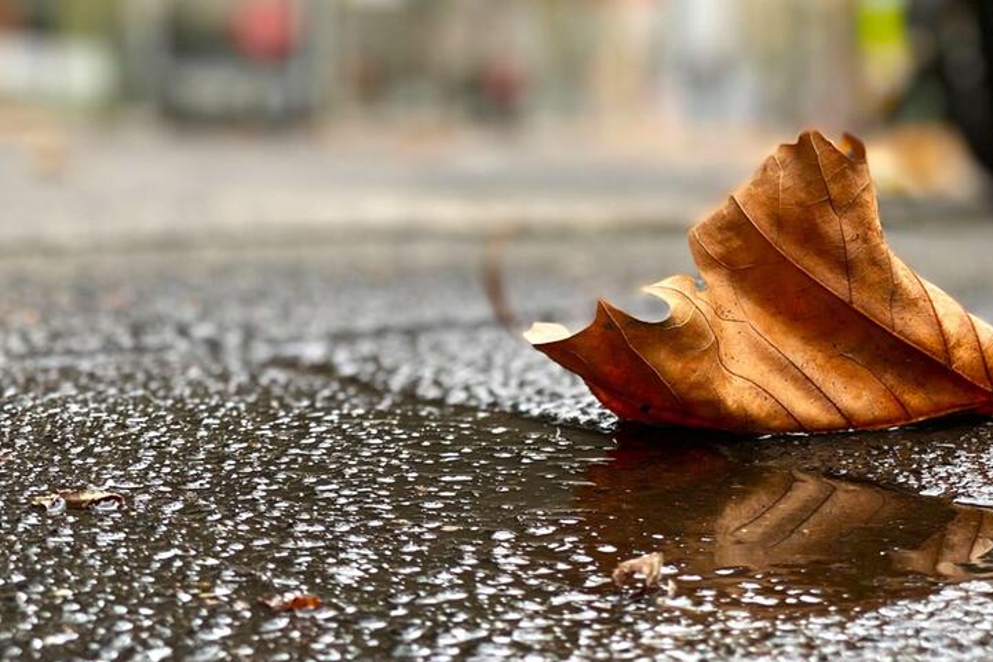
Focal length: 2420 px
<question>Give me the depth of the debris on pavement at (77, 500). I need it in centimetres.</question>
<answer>The debris on pavement at (77, 500) sits about 50.5 centimetres away.</answer>
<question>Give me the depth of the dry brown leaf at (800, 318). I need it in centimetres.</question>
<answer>The dry brown leaf at (800, 318) sits about 56.7 centimetres away.</answer>
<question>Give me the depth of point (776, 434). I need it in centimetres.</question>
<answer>Point (776, 434) sits about 57.1 centimetres away.</answer>
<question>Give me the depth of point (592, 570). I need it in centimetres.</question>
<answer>Point (592, 570) sits about 46.7 centimetres away.</answer>
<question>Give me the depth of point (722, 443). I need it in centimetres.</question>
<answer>Point (722, 443) sits about 56.3 centimetres away.</answer>
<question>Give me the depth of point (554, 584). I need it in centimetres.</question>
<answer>Point (554, 584) sits about 45.9 centimetres away.</answer>
